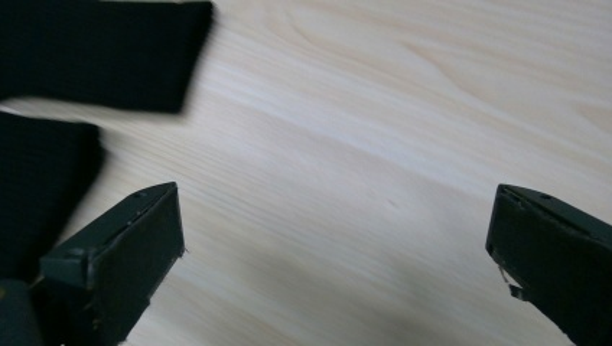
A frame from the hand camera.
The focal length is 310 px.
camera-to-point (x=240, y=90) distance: 159mm.
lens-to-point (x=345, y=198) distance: 136mm.
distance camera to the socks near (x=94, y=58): 170mm.
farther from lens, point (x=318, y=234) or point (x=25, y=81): Point (x=25, y=81).
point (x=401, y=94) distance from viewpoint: 156mm.
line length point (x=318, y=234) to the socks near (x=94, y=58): 154mm.
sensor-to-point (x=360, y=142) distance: 146mm.
